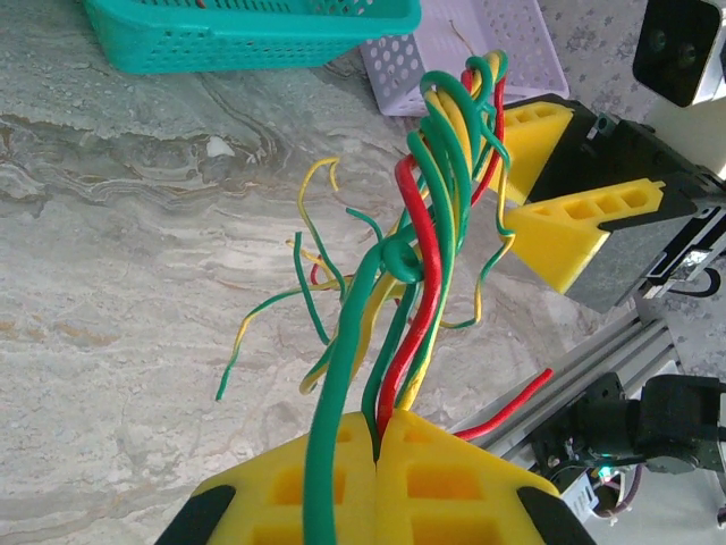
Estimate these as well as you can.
How much more distant than the spot at x=652, y=215 is the spot at x=517, y=124? [mm]

The spot at x=517, y=124 is 52 millimeters farther back.

How far is the green knot @ x=397, y=256 from me, looking through this camera? [mm]

Roughly 78 millimeters from the viewpoint.

How far is the spot at x=103, y=44 from me, looking through this camera? [mm]

Estimated at 298 millimeters.

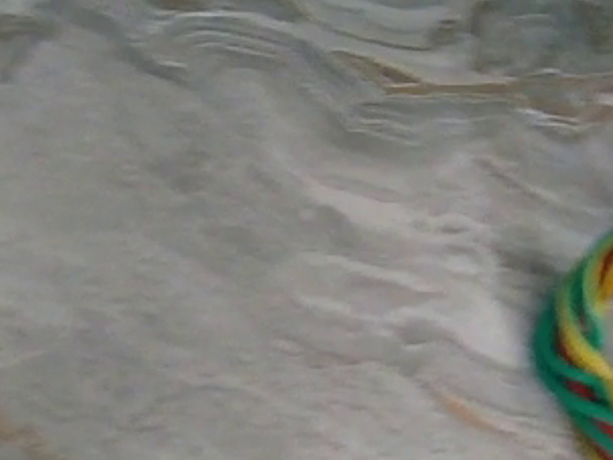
How much more distant than the table @ x=84, y=325 is the spot at x=530, y=155? [mm]

The spot at x=530, y=155 is 33 millimeters farther back.

How far is the spot at x=506, y=157 from me, looking through this camera? [mm]

Roughly 199 millimeters from the viewpoint.

How far is the spot at x=279, y=90 from me, looking through this camera? [mm]

Estimated at 187 millimeters.

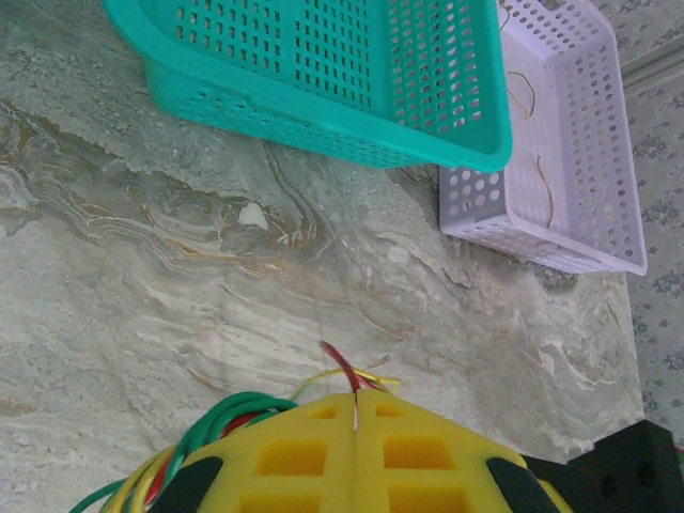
How much more distant than the spot at x=187, y=149 is the spot at x=575, y=392? [mm]

The spot at x=575, y=392 is 207 millimeters farther back.

How far is the spot at x=606, y=187 from me, looking through this camera? [mm]

Roughly 510 millimeters from the viewpoint.

How far is the spot at x=620, y=268 from me, looking through this camera? [mm]

Estimated at 436 millimeters.

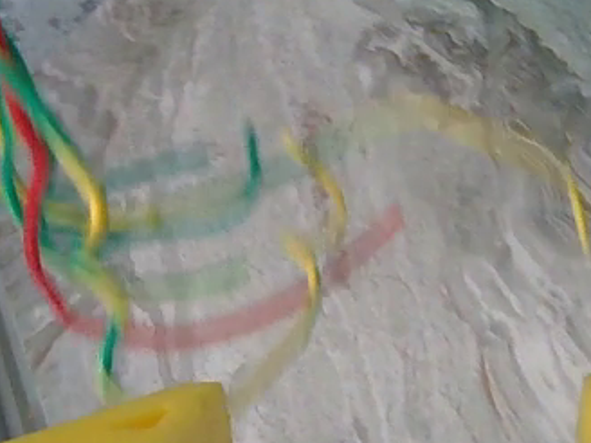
How much more distant than the spot at x=501, y=427 is the spot at x=418, y=74? [mm]

The spot at x=418, y=74 is 105 millimeters farther back.

How far is the spot at x=561, y=296 from me, looking through this camera? [mm]

Roughly 266 millimeters from the viewpoint.

How far is the spot at x=90, y=9 from me, looking through this camera? [mm]

Estimated at 686 millimeters.

